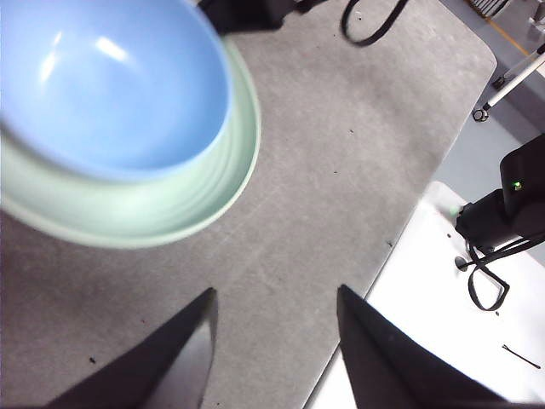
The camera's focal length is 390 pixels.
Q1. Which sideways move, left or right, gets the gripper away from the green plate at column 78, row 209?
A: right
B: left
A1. A

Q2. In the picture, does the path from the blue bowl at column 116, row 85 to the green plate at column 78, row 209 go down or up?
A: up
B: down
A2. B

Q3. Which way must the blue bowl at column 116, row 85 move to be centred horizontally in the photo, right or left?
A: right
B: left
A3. A

